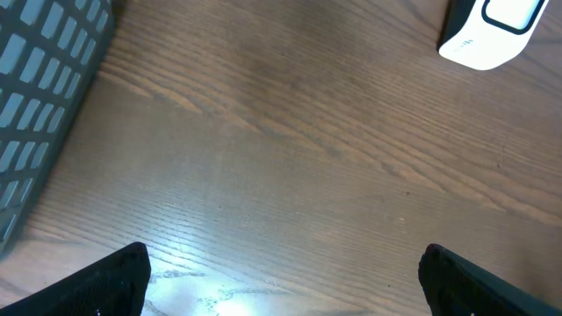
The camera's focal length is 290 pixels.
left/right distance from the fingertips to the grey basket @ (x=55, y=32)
left by 6.9 inches
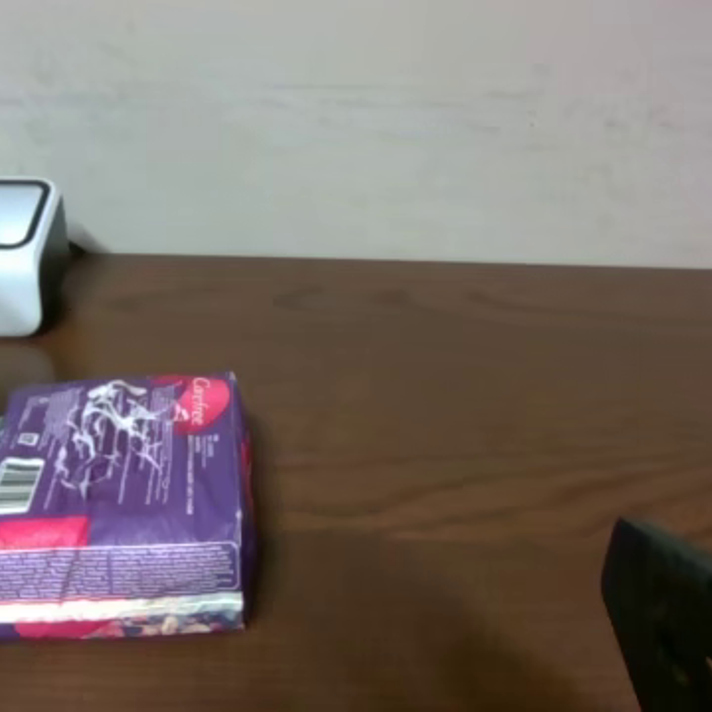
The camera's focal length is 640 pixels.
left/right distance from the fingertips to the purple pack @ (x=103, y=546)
left by 2.5 inches
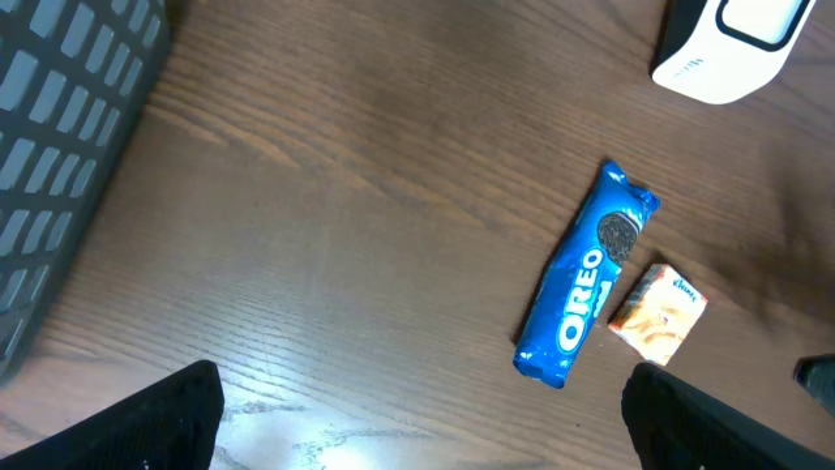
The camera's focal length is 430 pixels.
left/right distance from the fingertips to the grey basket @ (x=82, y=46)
left by 6.9 inches
